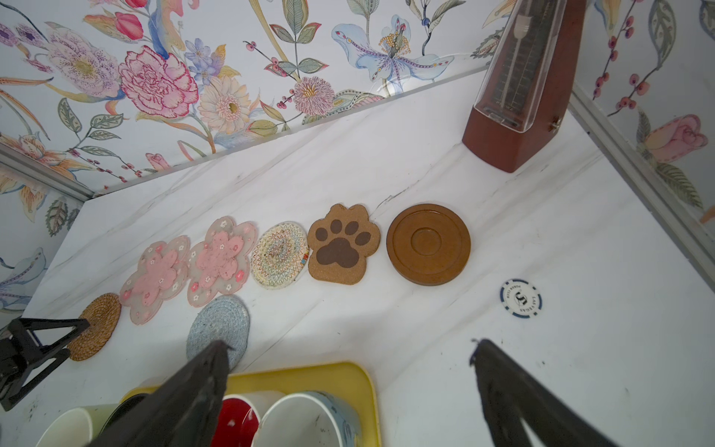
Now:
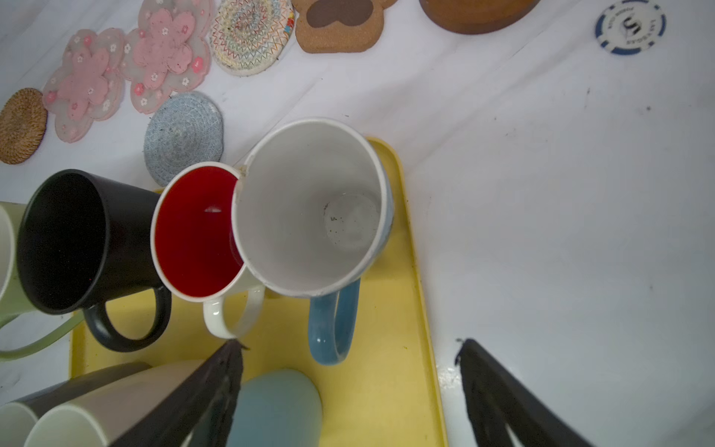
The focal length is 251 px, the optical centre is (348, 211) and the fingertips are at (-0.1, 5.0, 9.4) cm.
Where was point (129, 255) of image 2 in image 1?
out of view
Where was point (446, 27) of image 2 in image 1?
[406, 277]
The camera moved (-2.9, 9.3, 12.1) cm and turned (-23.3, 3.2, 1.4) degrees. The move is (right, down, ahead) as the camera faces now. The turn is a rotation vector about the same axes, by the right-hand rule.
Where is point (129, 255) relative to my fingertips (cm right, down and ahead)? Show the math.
In image 1: out of view, so can't triangulate
Estimated depth ~ 16.8 cm
Right of the camera ~ -14.7 cm
Down from the camera ~ 2.8 cm
Offset = (right, down, depth) - fingertips = (-14.7, 2.8, 16.8) - (-0.1, 5.0, 9.4) = (-14.6, -2.2, 7.4) cm
Between the fingers? no
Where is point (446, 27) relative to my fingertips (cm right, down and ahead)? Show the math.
In image 1: (406, 277)
Lens distortion: small, but non-square pixels can throw off triangulation
Estimated depth ~ 21.8 cm
Right of the camera ~ 8.6 cm
Down from the camera ~ -14.9 cm
Offset = (right, down, depth) - fingertips = (8.6, -14.9, 21.8) - (-0.1, 5.0, 9.4) = (8.7, -19.9, 12.4) cm
Between the fingers? no
